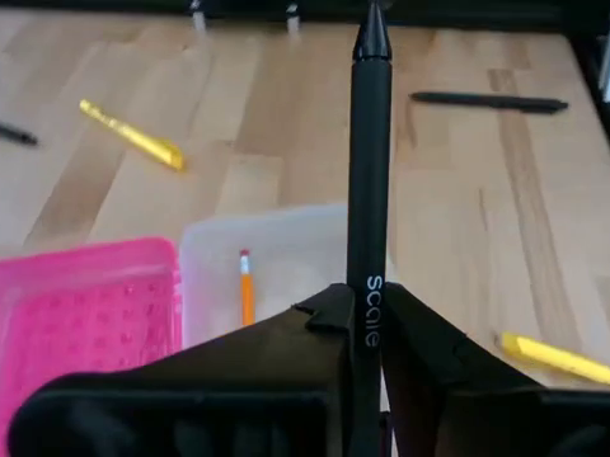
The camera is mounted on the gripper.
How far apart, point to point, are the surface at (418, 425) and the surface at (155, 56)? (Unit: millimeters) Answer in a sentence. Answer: Taking depth into account, the surface at (418, 425) and the surface at (155, 56) are 463 millimeters apart.
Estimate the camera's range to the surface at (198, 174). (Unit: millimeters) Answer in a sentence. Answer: From where the picture was taken, the surface at (198, 174) is about 347 millimeters away.
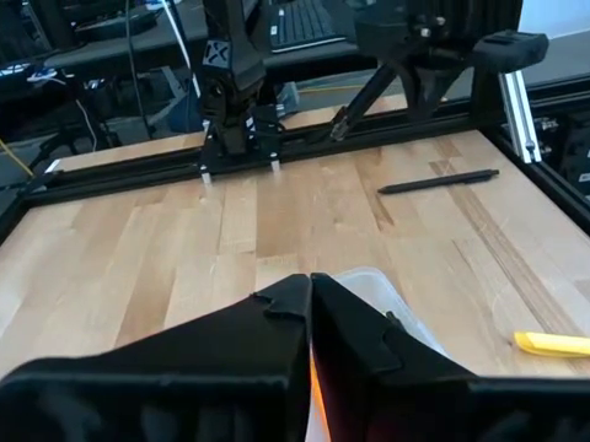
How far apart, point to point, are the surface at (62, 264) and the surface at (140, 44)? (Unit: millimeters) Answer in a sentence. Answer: Taking depth into account, the surface at (62, 264) and the surface at (140, 44) are 557 millimeters apart.
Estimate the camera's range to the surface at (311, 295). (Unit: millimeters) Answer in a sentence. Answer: From where the picture was taken, the surface at (311, 295) is about 92 millimeters away.
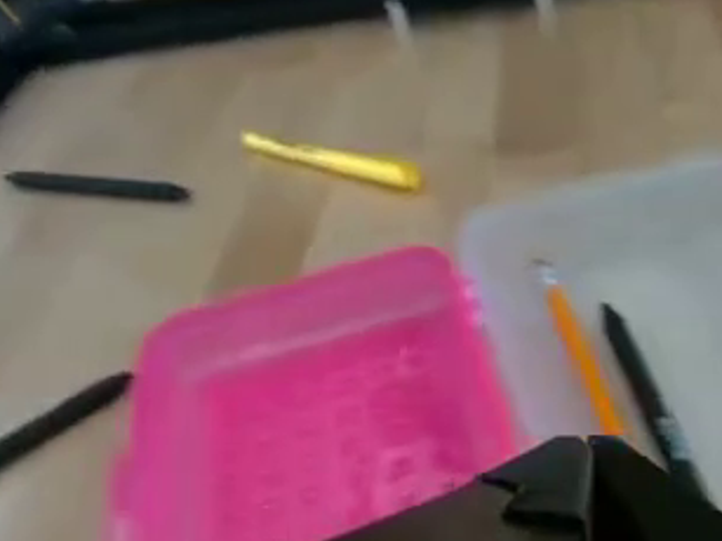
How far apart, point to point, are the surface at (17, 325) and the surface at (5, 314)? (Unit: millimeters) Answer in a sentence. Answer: Taking depth into account, the surface at (17, 325) and the surface at (5, 314) are 15 millimeters apart.
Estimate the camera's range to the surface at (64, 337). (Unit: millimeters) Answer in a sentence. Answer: From where the picture was taken, the surface at (64, 337) is about 399 millimeters away.
